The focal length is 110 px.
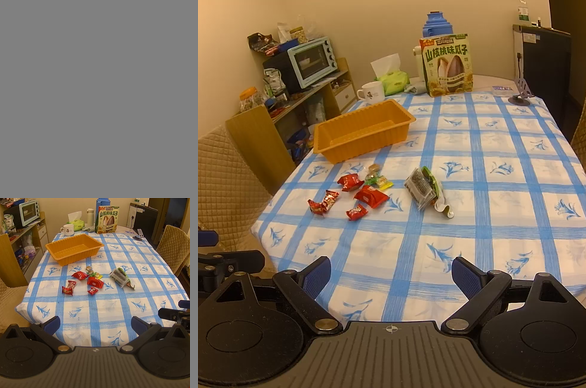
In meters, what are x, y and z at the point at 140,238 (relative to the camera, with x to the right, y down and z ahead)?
(0.412, -0.489, 0.830)

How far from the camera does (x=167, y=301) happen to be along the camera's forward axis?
1.337 ft

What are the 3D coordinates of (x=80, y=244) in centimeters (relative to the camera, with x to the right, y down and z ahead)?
(-9.7, -31.8, 65.8)

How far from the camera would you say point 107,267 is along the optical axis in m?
0.521

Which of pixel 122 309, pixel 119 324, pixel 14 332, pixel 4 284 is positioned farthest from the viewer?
pixel 4 284

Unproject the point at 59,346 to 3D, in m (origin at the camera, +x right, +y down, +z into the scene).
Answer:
(-0.023, 0.034, 0.061)

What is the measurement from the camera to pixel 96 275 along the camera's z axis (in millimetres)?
465

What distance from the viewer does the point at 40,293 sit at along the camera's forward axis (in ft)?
1.324

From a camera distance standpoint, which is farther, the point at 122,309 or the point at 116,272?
the point at 116,272

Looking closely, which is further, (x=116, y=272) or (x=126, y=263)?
(x=126, y=263)

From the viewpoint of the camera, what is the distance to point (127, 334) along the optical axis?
0.318 m

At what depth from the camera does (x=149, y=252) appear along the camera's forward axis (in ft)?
2.213

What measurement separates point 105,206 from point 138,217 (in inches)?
25.09

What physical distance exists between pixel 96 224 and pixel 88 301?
0.675 m

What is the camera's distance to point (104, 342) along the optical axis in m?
0.302

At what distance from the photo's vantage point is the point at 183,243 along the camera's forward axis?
2.315 ft

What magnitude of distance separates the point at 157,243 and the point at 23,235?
3.320 meters

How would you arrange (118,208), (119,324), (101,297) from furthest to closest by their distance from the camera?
(118,208)
(101,297)
(119,324)

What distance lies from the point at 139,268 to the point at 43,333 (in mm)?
565

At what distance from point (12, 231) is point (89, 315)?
114.3cm

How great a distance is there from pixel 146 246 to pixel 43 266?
0.741 meters

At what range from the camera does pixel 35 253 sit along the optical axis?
3.651ft
